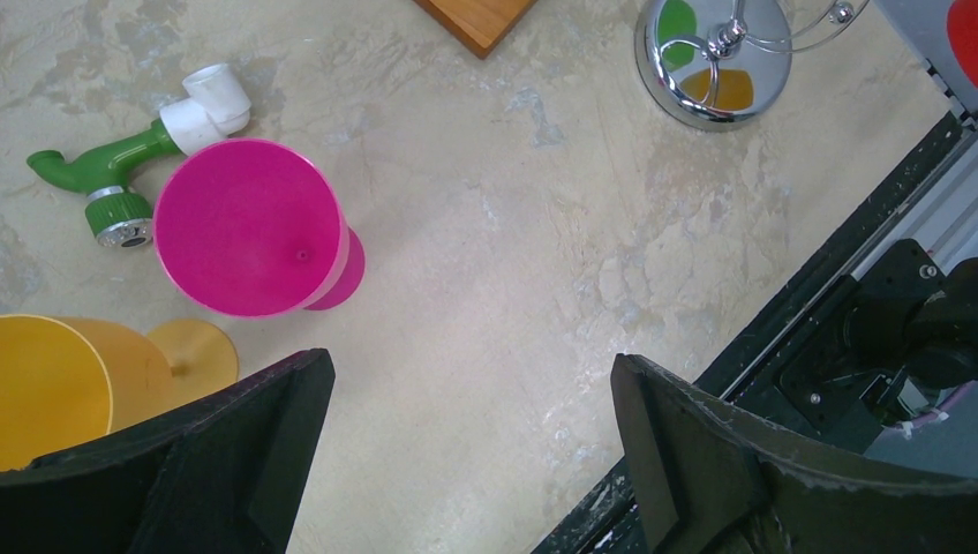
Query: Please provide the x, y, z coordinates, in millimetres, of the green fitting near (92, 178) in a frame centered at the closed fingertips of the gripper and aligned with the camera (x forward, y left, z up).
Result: [193, 273, 96]
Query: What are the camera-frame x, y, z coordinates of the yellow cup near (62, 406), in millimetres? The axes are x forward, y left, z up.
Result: [278, 246, -71]
